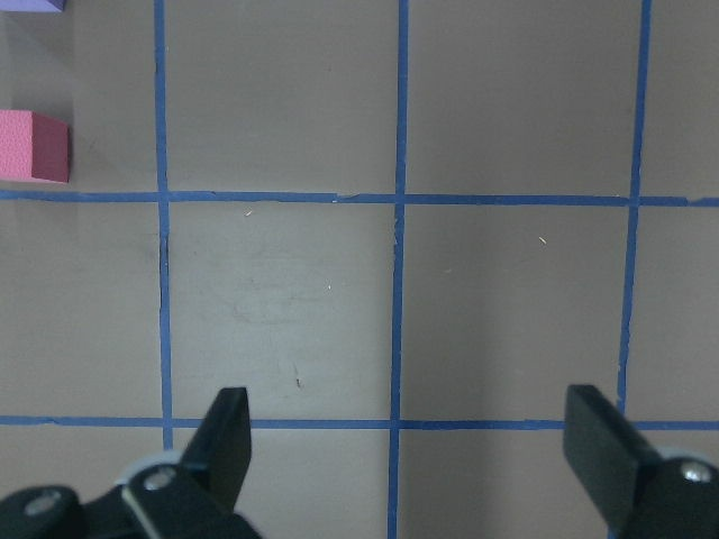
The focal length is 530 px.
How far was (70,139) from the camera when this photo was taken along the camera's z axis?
0.524 meters

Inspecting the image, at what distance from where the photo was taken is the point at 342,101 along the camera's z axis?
0.523 m

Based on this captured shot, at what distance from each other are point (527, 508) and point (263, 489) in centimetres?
28.4

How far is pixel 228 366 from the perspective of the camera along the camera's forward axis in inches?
21.58

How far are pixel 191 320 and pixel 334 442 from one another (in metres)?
0.197

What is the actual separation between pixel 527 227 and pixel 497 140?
9.3 centimetres

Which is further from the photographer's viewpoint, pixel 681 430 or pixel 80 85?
pixel 681 430

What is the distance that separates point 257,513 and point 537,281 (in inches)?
15.20

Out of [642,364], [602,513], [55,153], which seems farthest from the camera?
[642,364]

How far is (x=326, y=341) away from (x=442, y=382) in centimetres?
12.8

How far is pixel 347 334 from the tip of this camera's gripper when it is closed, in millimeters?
389

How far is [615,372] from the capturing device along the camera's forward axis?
0.552m

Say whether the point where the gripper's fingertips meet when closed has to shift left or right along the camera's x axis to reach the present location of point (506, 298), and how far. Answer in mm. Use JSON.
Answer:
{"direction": "right", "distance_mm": 130}

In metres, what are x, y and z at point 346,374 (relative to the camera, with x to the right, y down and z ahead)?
(-0.023, 0.112, 0.550)

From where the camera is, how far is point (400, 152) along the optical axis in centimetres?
52.8

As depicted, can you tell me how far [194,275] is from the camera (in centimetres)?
53.9

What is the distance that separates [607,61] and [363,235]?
0.298 metres

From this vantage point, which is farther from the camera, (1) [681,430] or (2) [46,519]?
(1) [681,430]

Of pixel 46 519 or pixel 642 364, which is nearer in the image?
pixel 46 519

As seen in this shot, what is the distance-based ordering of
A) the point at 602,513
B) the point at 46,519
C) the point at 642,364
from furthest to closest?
the point at 642,364 > the point at 602,513 > the point at 46,519

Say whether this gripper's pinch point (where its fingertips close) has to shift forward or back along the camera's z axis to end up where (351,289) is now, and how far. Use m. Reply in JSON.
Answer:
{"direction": "forward", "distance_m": 0.382}

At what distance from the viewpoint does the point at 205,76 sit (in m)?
0.519

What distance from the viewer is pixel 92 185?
52.9 centimetres

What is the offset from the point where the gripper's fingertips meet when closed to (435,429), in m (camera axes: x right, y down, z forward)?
(0.059, 0.133, 0.397)

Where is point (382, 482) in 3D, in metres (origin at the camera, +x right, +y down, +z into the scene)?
(0.015, 0.230, 0.561)

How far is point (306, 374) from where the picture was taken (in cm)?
54.9

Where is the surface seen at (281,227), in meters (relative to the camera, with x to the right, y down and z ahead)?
(-0.089, -0.041, 0.535)
